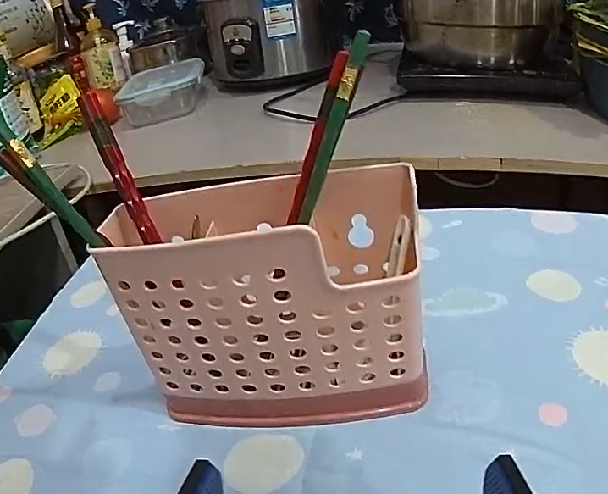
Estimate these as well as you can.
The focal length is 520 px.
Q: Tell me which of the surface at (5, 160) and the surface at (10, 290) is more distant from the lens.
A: the surface at (10, 290)
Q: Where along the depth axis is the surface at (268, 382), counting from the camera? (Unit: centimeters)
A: around 32.1cm
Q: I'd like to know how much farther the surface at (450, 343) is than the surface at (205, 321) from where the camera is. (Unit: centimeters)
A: around 7.3cm
